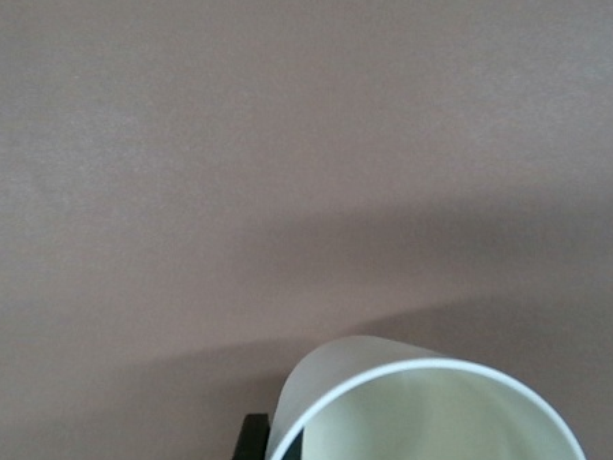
0.1 m — is the surface at [314, 268] closer than that to the camera? Return a boolean.

false

Give me the range from the camera to the surface at [34, 70]. Give it in m. Digits only.

0.216

Depth estimate for the surface at [317, 19], please. Give it in m. Digits only.

0.222

From this vantage point, how far off is the surface at [522, 242]? Give it in m. Digits only.

0.231

Need depth of the surface at [509, 174] from the camera. Give it in m. Digits only.

0.230

